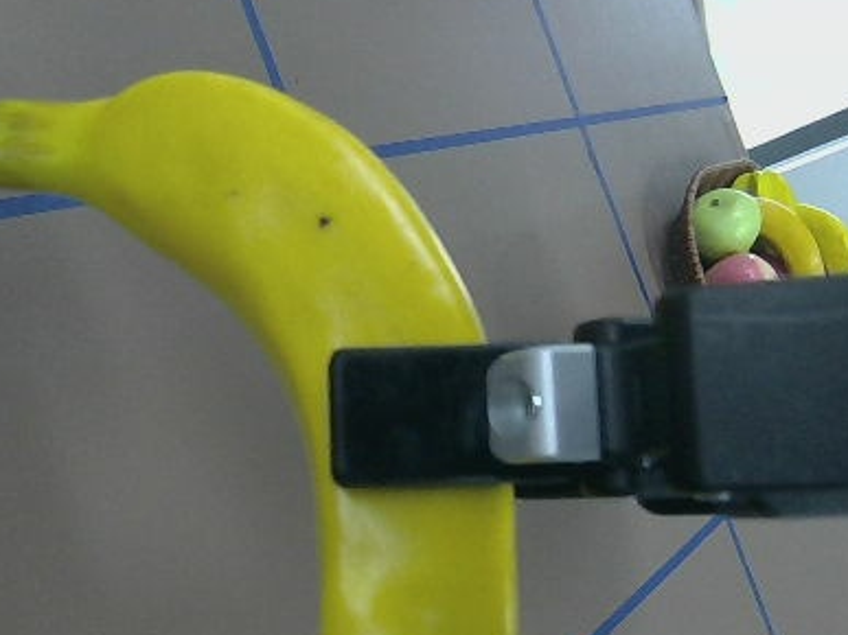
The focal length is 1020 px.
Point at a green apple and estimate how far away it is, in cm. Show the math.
Pixel: (726, 217)
Edges: (695, 230), (761, 212)
Apparent size = sqrt((761 - 695)^2 + (230 - 212)^2) = 68 px
Actual size: about 6.6 cm
Distance from the camera = focal length * actual size / apparent size = 1020 * 6.6 / 68 = 99.0 cm
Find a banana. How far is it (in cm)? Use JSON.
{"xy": [231, 178], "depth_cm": 21.6}
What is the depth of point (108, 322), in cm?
53.2
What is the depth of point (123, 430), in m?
0.522
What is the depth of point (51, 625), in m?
0.468
